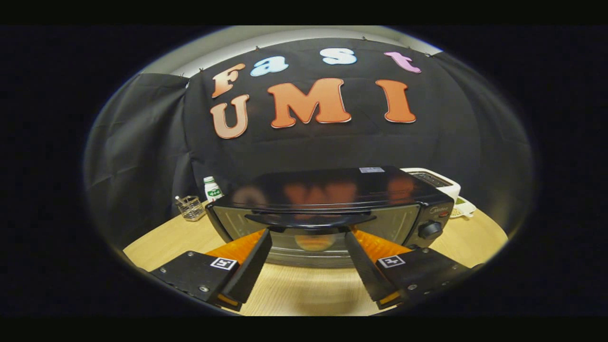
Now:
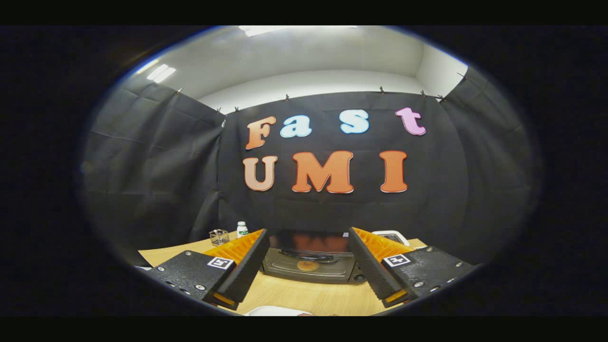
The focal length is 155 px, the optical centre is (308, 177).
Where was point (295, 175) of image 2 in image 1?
[273, 110]
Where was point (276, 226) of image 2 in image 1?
[260, 173]
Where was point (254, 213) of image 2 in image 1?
[232, 167]
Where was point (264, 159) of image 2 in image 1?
[233, 101]
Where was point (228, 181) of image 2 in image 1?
[198, 137]
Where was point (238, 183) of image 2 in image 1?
[210, 137]
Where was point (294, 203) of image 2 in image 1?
[277, 143]
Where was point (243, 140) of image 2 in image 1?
[209, 91]
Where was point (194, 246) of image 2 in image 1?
[172, 220]
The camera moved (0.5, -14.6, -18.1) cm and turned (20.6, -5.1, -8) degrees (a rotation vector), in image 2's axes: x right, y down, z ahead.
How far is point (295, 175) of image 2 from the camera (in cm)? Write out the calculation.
In image 1: (273, 110)
Lens distortion: too large to triangulate
Depth ≈ 103.3 cm
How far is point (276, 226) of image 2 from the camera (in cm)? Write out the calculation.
In image 1: (260, 173)
Lens distortion: too large to triangulate
Depth ≈ 104.3 cm
